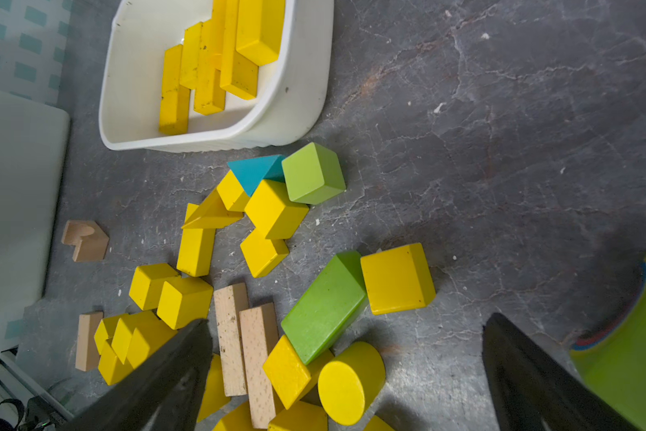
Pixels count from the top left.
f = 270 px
Query: Can you tell me how I should move the hand, sideways, vertically and forward or back, to get to the short cylinder? Report lengths in cm. Round it.
Result: Right 0 cm, down 7 cm, forward 3 cm
Query: Before grasping the green bar, should you move the gripper right? Answer yes or no.
Result: No
